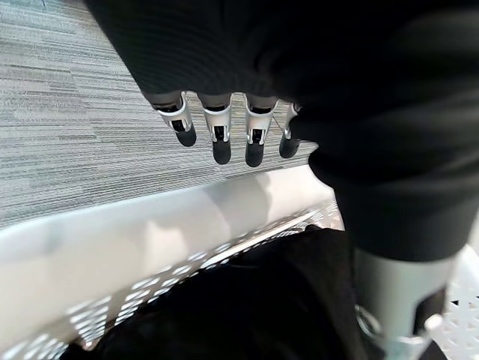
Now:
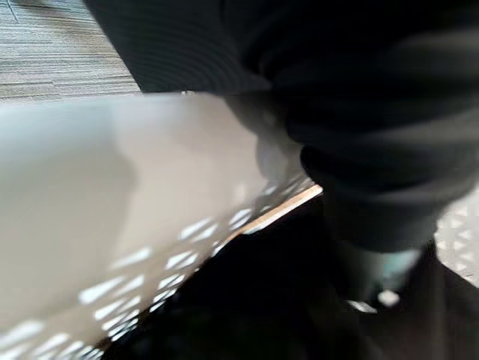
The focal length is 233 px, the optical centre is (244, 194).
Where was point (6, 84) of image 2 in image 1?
[22, 66]
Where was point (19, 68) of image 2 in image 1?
[37, 53]
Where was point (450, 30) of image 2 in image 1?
on the gripper
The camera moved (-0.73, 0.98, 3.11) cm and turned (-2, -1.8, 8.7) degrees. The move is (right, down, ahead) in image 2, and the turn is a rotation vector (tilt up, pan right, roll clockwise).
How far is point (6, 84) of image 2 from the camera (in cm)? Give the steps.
Same point in image 1: (22, 66)
Lens distortion: small
Corrected for the turn = (22, 66) rotated by (2, 1.8, -8.7) degrees = (15, 94)
Parallax in y = 94 − 84 = 10 px
Pixels from centre = 94 − 194 = -100 px
Depth = (focal length × move down − pixels from centre × move ahead) ÷ parallax = (233 × 0.98 − (-100) × 3.11) ÷ 10 = (228.34 − (-311)) ÷ 10 = 539.34 ÷ 10 = 53.9 cm
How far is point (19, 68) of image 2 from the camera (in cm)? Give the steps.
Same point in image 1: (37, 53)
Lens distortion: small
Corrected for the turn = (37, 53) rotated by (2, 1.8, -8.7) degrees = (27, 78)
Parallax in y = 78 − 68 = 10 px
Pixels from centre = 78 − 194 = -116 px
Depth = (focal length × move down − pixels from centre × move ahead) ÷ parallax = (233 × 0.98 − (-116) × 3.11) ÷ 10 = (228.34 − (-360.76)) ÷ 10 = 589.1 ÷ 10 = 58.9 cm
